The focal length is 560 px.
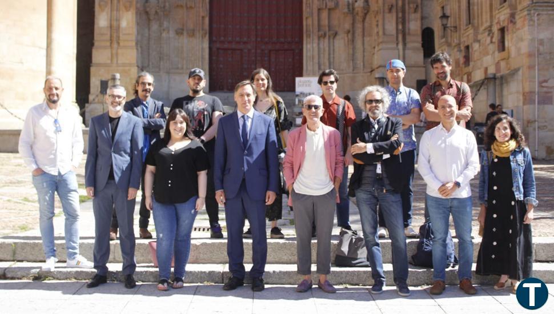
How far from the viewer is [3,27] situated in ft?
53.6

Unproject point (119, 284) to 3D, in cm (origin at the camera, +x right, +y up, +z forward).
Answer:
(-168, -137, 603)

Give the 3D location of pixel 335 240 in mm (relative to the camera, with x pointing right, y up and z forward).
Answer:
(676, -966, 6508)

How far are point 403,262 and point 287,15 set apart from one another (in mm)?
22343

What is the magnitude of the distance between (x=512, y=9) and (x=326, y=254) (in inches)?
573

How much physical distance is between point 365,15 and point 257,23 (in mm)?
5044

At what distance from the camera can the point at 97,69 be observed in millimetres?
23359

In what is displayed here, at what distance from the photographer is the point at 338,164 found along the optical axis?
5.78m

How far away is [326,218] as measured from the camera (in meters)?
5.69

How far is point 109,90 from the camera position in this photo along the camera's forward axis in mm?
6078

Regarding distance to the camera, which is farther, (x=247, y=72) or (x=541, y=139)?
(x=247, y=72)

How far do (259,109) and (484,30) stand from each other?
15.8 metres

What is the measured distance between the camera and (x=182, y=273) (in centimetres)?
592

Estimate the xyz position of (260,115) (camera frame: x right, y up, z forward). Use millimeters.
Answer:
(-179, 446, 5984)

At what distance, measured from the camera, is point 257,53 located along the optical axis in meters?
26.5

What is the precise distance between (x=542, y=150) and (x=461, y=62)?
21.6 ft

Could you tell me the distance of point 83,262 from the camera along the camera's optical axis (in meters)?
6.27

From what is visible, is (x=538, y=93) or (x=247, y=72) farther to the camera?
(x=247, y=72)

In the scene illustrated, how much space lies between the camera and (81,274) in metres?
6.21

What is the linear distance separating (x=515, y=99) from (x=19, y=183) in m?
13.9

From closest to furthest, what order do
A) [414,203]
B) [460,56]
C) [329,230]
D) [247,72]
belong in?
1. [329,230]
2. [414,203]
3. [460,56]
4. [247,72]

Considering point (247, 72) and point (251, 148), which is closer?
point (251, 148)

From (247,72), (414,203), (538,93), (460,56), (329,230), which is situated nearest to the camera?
(329,230)
